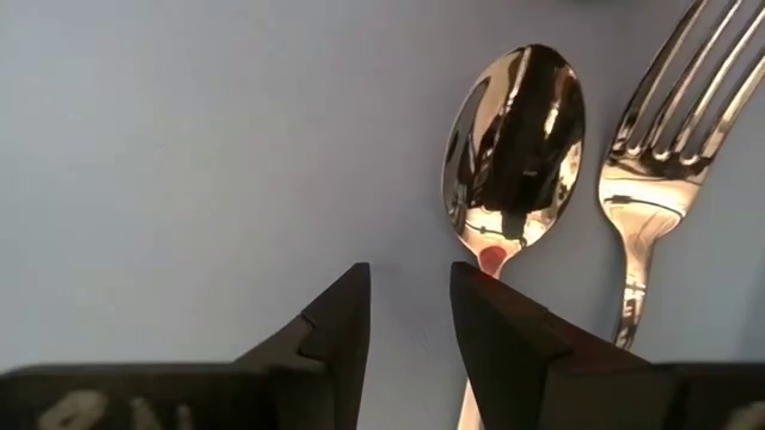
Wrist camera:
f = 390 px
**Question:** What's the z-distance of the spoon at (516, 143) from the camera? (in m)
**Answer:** 0.100

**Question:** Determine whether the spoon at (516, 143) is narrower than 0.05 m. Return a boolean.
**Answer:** True

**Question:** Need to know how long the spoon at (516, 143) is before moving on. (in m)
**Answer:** 0.054

